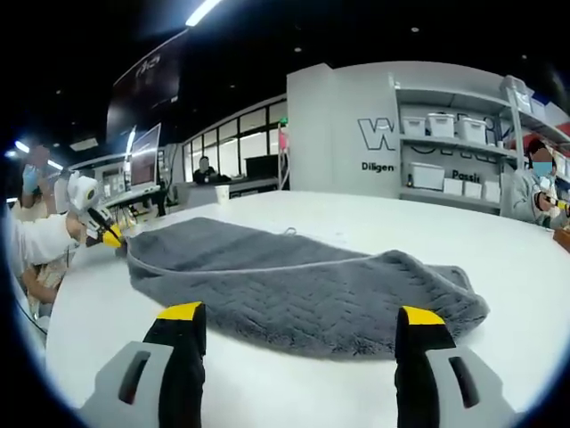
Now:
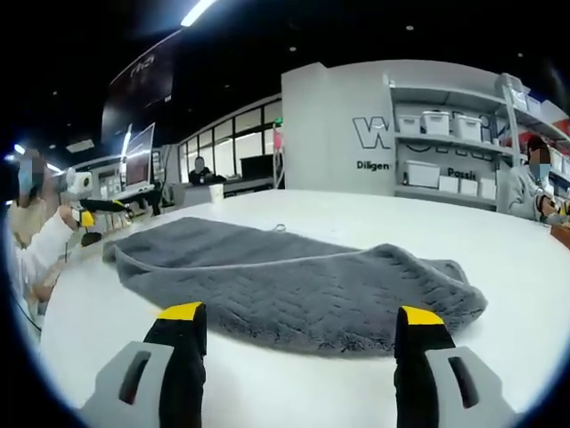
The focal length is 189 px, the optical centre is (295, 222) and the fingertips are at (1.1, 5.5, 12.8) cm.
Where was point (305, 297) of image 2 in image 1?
[318, 303]
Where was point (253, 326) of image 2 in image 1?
[268, 332]
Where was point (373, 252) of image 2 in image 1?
[382, 258]
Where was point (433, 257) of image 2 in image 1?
[438, 262]
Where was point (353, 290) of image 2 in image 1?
[363, 296]
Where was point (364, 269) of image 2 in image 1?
[374, 275]
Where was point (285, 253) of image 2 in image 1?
[296, 258]
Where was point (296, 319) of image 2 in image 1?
[310, 325]
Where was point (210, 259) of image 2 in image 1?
[222, 263]
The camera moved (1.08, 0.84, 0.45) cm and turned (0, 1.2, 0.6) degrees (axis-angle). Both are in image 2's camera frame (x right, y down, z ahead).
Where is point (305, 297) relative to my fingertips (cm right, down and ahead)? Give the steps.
Match in image 1: (318, 303)
Lens distortion: too large to triangulate
Depth ≈ 18.0 cm
Right of the camera ≈ 1.1 cm
Down from the camera ≈ 7.6 cm
Offset = (right, down, depth) - fingertips = (1.1, 7.6, 18.0) - (1.1, 5.5, 12.8) = (0.0, 2.1, 5.2) cm
Between the fingers? no
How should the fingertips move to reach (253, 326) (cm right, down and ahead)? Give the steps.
Match in image 1: (268, 332)
Lens distortion: too large to triangulate
Depth ≈ 14.3 cm
Right of the camera ≈ -3.6 cm
Down from the camera ≈ 9.0 cm
Offset = (right, down, depth) - fingertips = (-3.6, 9.0, 14.3) - (1.1, 5.5, 12.8) = (-4.7, 3.5, 1.5) cm
Between the fingers? no
